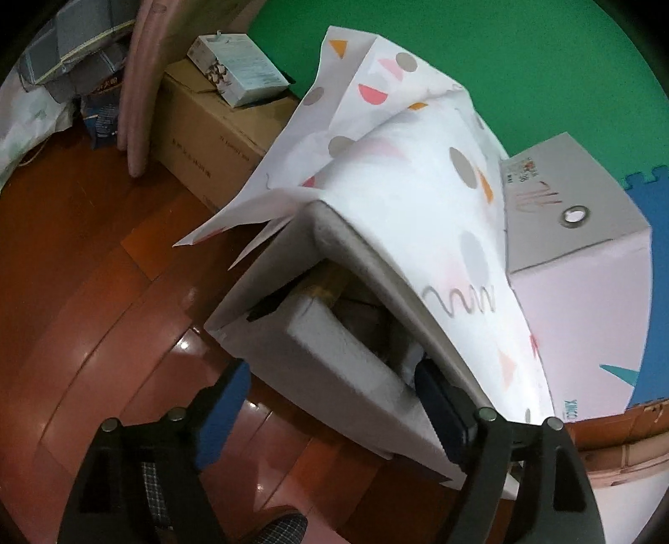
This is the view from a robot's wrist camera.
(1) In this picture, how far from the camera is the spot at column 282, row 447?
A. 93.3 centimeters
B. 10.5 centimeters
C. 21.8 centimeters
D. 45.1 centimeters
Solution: D
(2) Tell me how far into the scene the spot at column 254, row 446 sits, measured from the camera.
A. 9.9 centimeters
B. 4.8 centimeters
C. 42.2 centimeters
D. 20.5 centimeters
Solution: C
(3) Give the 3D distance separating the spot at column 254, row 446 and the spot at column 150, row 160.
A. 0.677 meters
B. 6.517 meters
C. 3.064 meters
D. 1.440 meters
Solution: A
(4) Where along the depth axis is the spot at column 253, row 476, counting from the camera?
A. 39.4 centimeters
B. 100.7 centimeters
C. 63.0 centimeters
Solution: A
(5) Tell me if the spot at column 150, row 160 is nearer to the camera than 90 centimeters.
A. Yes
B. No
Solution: A
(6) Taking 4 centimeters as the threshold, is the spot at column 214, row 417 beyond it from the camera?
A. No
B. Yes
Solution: B
